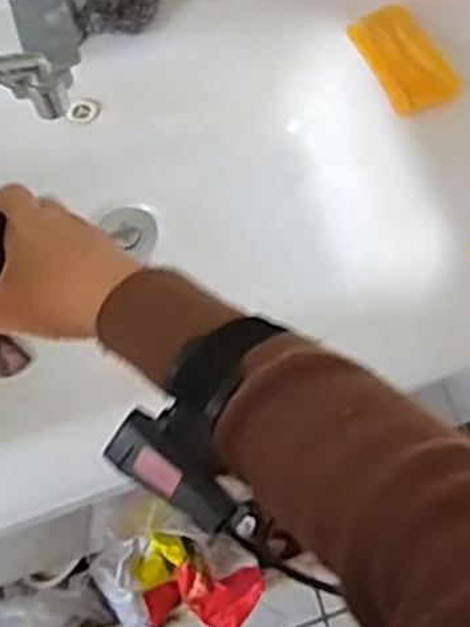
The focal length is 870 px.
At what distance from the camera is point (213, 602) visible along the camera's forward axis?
110.6 centimetres

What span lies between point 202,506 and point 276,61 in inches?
20.15

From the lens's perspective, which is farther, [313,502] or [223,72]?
[223,72]

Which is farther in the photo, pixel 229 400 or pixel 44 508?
pixel 44 508

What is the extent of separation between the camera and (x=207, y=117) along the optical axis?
826mm

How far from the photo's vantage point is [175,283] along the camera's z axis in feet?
1.446

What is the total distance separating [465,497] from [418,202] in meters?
0.470

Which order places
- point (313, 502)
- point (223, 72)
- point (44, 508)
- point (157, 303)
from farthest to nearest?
point (223, 72), point (44, 508), point (157, 303), point (313, 502)

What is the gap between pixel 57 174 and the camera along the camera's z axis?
821 mm

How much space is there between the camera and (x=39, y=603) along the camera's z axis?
1168 mm

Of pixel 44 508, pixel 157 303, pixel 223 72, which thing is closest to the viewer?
pixel 157 303

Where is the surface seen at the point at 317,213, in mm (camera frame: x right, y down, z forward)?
(80, -97, 826)

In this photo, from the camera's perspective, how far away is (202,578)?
43.28 inches

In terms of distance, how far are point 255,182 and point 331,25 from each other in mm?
168

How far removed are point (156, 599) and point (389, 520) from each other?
3.010 ft

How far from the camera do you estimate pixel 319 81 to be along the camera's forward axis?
805mm

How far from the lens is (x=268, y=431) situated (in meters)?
0.375

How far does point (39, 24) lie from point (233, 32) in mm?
234

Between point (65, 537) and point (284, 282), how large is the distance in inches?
22.00

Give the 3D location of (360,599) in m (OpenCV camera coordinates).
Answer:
(0.048, 0.108, 0.343)

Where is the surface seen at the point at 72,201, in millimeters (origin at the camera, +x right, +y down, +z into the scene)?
(-155, -108, 835)

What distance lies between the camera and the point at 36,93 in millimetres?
589
